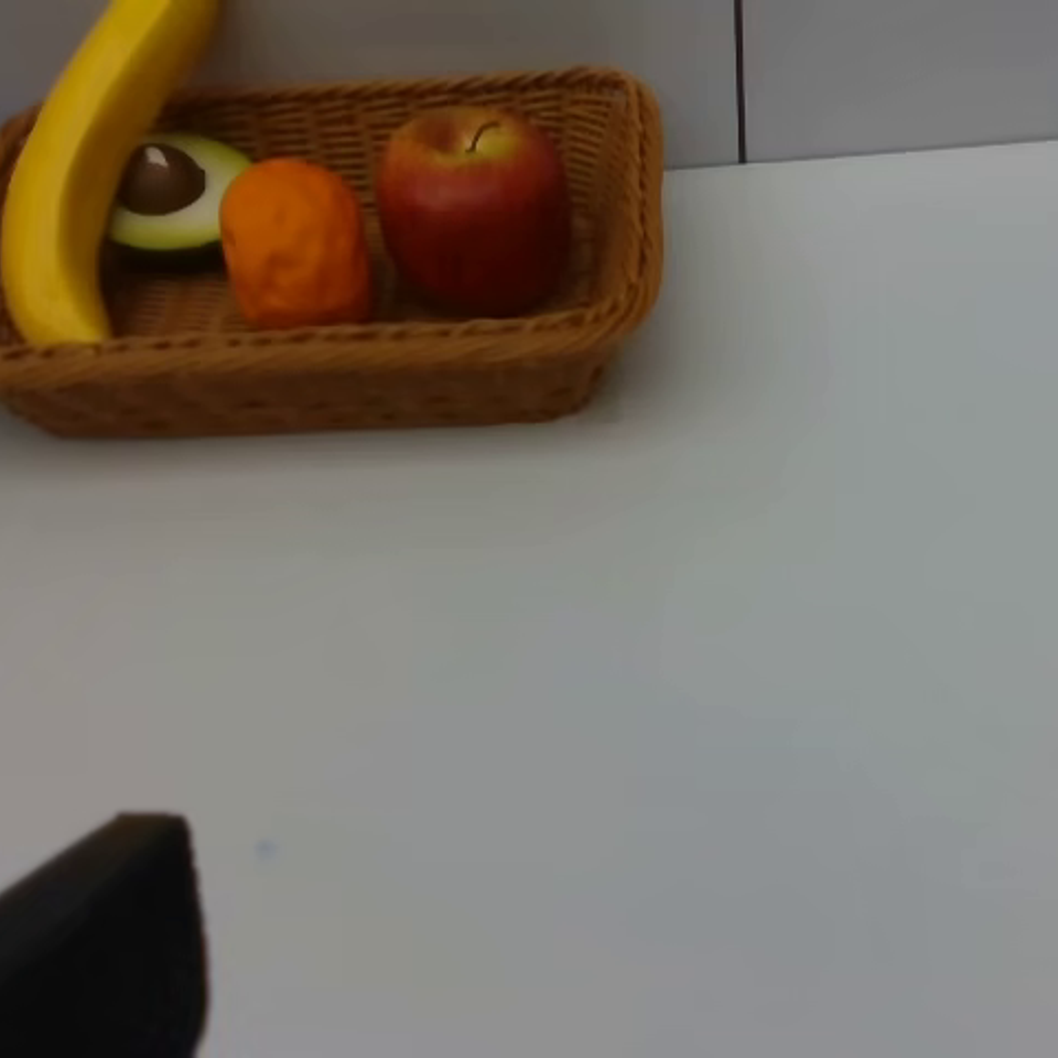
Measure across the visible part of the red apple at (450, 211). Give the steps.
True size ≈ 7.8 cm
Edges: (380, 211), (569, 211)
Size in pixels = 569 − 380 = 189 px
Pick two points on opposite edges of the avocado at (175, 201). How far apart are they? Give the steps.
True size ≈ 6.2 cm
Edges: (155, 264), (197, 136)
Size in pixels = √((197 − 155)² + (264 − 136)²) = 135 px
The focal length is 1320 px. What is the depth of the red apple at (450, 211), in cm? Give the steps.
Depth = focal length × true size / size in pixels = 1320 × 7.8 / 189 = 54.5 cm
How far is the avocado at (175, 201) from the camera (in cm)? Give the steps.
Depth = focal length × true size / size in pixels = 1320 × 6.2 / 135 = 60.6 cm
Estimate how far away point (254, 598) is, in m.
0.495
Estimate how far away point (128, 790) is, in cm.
43.9
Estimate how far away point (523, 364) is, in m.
0.498
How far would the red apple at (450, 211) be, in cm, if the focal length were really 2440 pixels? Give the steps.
Depth = focal length × true size / size in pixels = 2440 × 7.8 / 189 = 100.7 cm
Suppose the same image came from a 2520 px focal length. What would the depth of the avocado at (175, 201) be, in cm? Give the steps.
Depth = focal length × true size / size in pixels = 2520 × 6.2 / 135 = 115.7 cm
